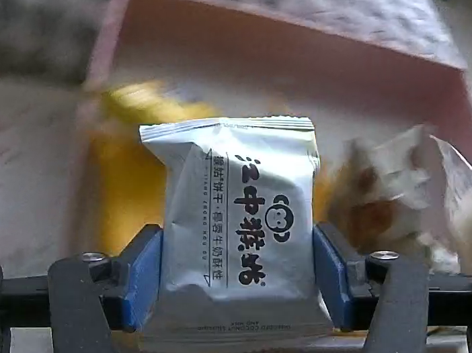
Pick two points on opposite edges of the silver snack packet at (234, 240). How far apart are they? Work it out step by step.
Actual size ≈ 7.1 cm
Opposite edges: (232, 119), (237, 349)
Apparent size = √((237 - 232)² + (349 - 119)²) = 230 px
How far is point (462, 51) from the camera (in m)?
1.405
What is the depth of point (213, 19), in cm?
31.1
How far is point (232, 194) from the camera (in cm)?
14.7
